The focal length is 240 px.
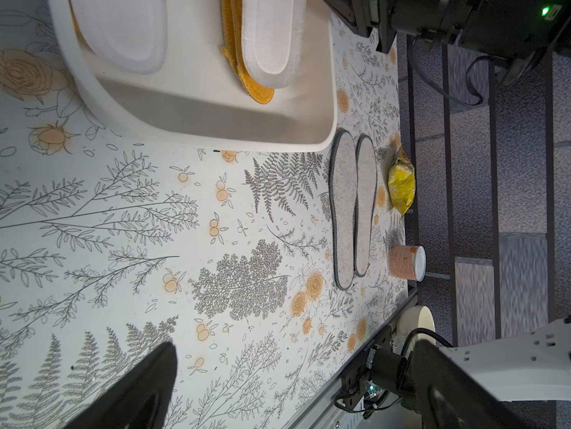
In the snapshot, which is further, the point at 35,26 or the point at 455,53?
the point at 455,53

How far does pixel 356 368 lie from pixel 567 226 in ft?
1.690

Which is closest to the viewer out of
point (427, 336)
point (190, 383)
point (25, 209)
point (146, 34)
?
point (25, 209)

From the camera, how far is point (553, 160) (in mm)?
490

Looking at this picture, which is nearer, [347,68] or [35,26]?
[35,26]

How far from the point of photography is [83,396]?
0.592 feet

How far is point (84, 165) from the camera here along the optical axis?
181 millimetres

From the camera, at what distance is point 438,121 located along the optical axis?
2.062 ft

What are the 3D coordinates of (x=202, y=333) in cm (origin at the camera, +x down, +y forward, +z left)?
(11.1, 24.5, 8.2)

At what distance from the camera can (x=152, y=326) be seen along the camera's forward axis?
0.213m

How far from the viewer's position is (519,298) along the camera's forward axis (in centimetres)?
54.8

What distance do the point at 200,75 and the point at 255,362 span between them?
11.81 inches

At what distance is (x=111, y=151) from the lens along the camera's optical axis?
193 millimetres

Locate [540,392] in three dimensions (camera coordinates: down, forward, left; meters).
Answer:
(0.189, 0.268, -0.290)

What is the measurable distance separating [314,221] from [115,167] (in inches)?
10.09

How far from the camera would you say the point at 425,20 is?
173mm

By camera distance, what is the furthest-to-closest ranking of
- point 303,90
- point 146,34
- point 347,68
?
point 347,68 > point 303,90 > point 146,34

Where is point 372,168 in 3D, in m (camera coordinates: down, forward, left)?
(-0.089, 0.494, -0.180)

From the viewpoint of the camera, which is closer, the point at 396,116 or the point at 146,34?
the point at 146,34

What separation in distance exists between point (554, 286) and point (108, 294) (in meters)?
0.786

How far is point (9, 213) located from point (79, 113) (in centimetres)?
7.5

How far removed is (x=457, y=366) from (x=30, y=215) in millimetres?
240

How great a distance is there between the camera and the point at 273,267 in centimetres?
31.2
